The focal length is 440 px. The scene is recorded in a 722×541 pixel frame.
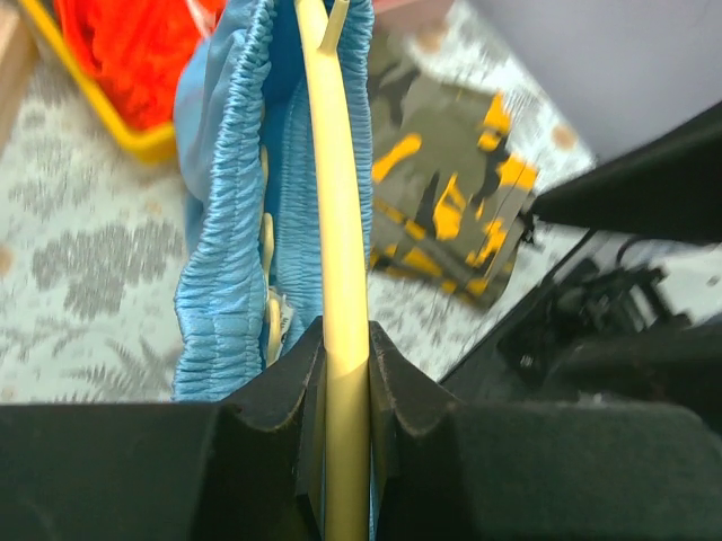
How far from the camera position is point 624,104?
0.61 meters

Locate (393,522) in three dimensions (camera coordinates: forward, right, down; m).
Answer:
(0.069, 0.006, 0.039)

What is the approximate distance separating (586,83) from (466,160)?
26.7 centimetres

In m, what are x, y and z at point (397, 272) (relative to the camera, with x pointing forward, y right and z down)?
(0.492, 0.051, -0.003)

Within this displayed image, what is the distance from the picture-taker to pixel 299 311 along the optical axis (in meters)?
0.20

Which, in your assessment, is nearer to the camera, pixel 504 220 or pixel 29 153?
pixel 29 153

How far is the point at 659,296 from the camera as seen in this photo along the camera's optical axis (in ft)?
1.32

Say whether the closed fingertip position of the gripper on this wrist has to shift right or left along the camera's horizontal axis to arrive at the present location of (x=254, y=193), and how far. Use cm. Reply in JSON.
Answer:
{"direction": "left", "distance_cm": 3.7}

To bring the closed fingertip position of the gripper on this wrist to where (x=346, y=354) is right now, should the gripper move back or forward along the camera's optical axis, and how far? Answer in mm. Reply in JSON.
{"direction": "back", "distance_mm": 42}

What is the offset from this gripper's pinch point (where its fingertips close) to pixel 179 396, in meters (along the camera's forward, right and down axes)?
(0.007, -0.060, 0.025)

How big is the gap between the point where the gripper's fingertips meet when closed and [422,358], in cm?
34.7

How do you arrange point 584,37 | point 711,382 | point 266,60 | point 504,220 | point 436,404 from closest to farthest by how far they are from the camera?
point 436,404, point 711,382, point 266,60, point 504,220, point 584,37

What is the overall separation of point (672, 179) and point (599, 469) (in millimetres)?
133

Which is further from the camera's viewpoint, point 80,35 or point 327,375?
point 80,35

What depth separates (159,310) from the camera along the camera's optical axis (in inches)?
16.35

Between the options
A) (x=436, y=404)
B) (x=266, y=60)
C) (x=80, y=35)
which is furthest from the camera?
(x=80, y=35)

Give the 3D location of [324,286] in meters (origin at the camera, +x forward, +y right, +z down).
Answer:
(0.114, -0.007, 0.003)

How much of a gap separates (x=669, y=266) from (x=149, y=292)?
18.94 inches

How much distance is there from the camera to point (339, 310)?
0.360 ft

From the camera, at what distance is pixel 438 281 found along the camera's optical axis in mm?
497

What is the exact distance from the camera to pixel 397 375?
0.09 meters

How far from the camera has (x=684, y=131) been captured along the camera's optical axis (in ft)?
0.41

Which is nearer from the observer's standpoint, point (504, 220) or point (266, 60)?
point (266, 60)

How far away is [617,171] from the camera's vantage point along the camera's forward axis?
0.432 feet

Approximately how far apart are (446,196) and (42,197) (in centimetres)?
41.1

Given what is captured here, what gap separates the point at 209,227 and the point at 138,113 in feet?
1.11

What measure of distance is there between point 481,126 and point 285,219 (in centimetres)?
43.8
